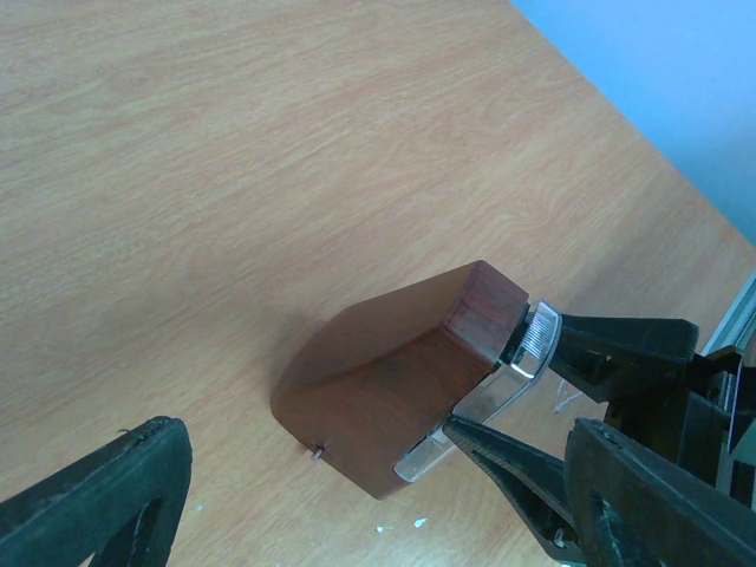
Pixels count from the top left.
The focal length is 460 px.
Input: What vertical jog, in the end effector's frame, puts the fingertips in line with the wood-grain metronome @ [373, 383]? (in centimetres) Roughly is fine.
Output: Down 6 centimeters.
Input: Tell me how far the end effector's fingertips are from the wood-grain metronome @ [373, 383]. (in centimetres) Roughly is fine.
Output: 12 centimeters.
